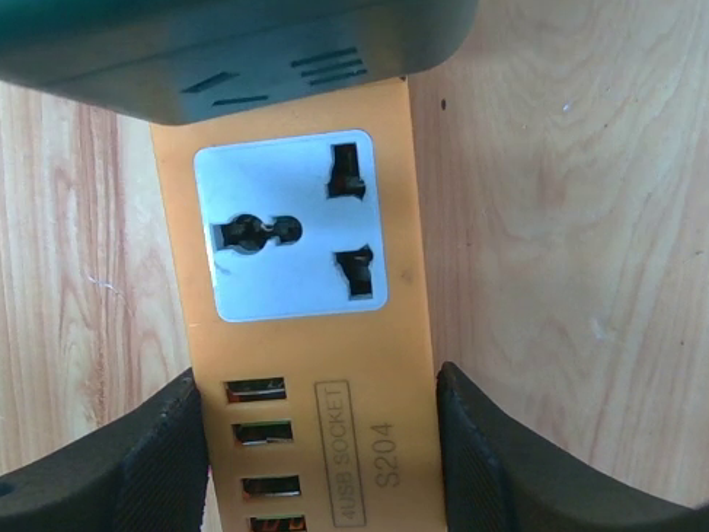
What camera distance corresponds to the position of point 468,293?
150mm

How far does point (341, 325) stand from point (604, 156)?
7.1 cm

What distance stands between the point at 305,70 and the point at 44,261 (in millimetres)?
105

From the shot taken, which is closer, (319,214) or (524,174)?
(319,214)

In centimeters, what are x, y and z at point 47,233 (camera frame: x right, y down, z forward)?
(-7.8, -0.8, 15.9)

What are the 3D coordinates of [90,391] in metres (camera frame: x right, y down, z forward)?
(-0.071, 0.034, 0.166)

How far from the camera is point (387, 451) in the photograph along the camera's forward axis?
12.6 centimetres

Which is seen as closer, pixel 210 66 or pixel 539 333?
pixel 210 66

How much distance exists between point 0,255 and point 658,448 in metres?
0.17

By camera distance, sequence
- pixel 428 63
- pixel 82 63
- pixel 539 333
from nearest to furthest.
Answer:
pixel 82 63, pixel 428 63, pixel 539 333

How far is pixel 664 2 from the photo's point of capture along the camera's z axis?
0.13 m

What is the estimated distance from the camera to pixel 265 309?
0.12m

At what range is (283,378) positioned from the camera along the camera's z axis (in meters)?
0.12

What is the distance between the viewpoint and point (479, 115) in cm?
14.2

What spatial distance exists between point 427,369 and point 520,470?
0.04 metres

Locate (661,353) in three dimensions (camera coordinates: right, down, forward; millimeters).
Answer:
(73, 21, 147)

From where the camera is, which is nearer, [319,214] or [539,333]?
[319,214]

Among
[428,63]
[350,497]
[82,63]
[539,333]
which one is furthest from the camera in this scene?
[539,333]

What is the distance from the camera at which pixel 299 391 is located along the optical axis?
0.410 ft

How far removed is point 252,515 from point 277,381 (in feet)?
0.10

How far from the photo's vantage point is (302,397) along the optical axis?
0.12m

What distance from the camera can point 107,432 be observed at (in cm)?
9.8

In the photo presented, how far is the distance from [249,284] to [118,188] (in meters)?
0.06
